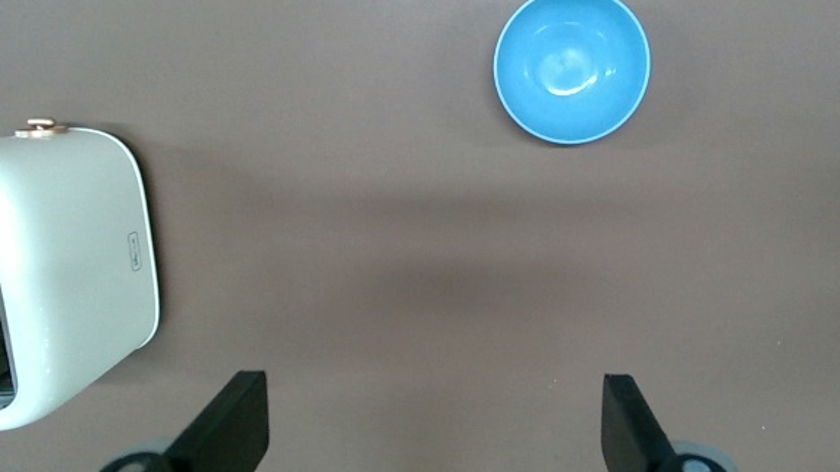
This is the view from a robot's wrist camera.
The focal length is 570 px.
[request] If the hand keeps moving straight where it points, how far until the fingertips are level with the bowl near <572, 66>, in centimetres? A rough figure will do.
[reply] Still 37 cm.
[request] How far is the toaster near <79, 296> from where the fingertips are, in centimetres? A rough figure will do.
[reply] About 43 cm from the toaster near <79, 296>.
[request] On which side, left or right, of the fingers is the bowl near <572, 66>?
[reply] It's right for the bowl near <572, 66>.
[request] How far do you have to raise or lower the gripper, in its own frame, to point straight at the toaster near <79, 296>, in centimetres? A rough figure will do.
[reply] Move the gripper 6 cm down.
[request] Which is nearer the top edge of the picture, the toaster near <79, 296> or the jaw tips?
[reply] The toaster near <79, 296> is closer to the top edge than the jaw tips.
